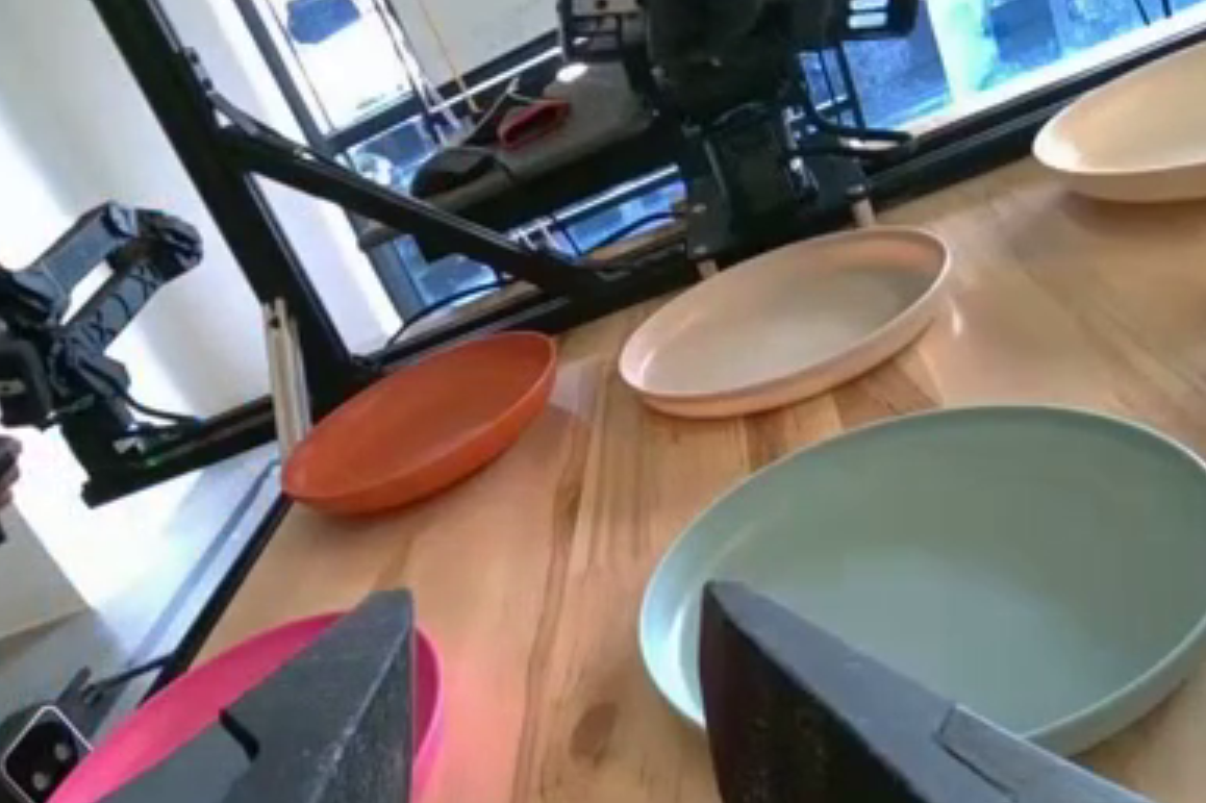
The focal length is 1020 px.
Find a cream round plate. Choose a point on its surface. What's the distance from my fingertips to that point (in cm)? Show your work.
Where the fingertips would meet: at (564, 628), depth ~ 10.9 cm
Cream round plate: at (795, 323), depth ~ 58.3 cm
Ahead = object depth - fingertip depth = 58.3 - 10.9 = 47.4 cm
Right of the fingertips ~ 17.9 cm
Down from the fingertips ~ -9.5 cm
Total distance = sqrt(ahead**2 + right**2 + down**2) = sqrt(47.4**2 + 17.9**2 + (-9.5)**2) = 51.6 cm
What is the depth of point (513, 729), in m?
0.39
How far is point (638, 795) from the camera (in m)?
0.33
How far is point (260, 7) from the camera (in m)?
3.44
